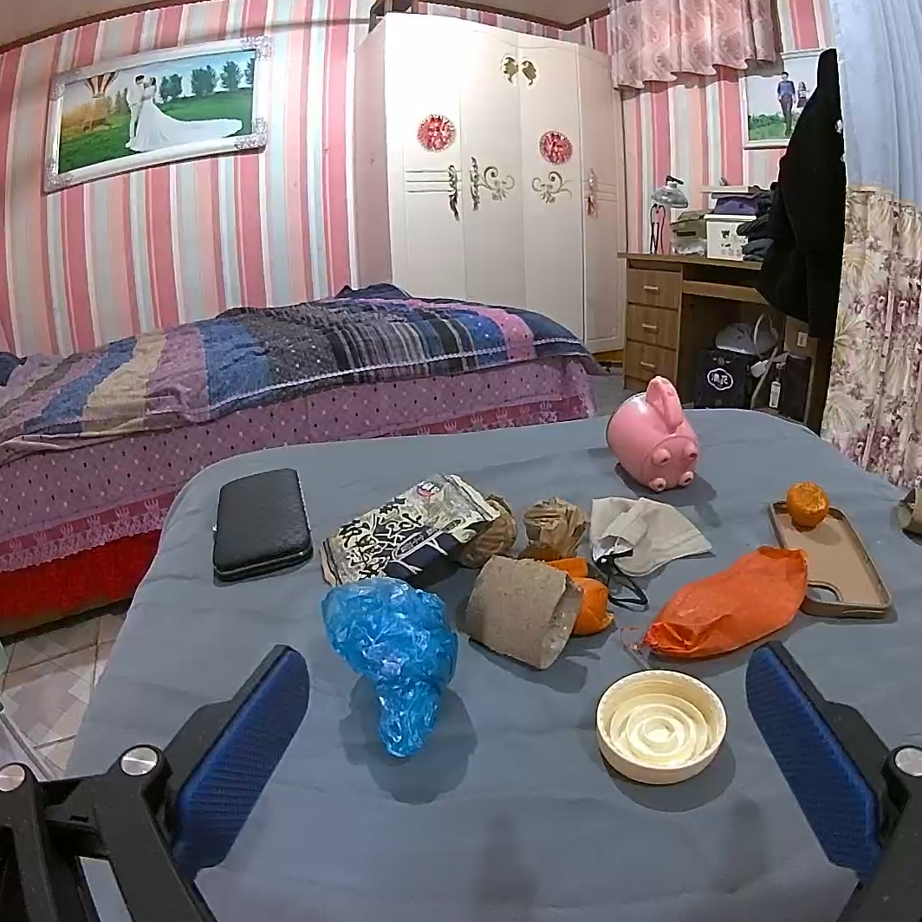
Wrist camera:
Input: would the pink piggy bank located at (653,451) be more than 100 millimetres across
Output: No
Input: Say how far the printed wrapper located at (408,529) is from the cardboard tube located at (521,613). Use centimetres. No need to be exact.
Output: 12 centimetres
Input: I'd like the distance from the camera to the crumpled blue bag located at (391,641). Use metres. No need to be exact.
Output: 0.23 metres
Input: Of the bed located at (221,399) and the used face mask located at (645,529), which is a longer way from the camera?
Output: The bed
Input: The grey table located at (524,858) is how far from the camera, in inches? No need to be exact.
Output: 7 inches
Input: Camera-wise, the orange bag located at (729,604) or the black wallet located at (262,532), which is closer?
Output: The orange bag
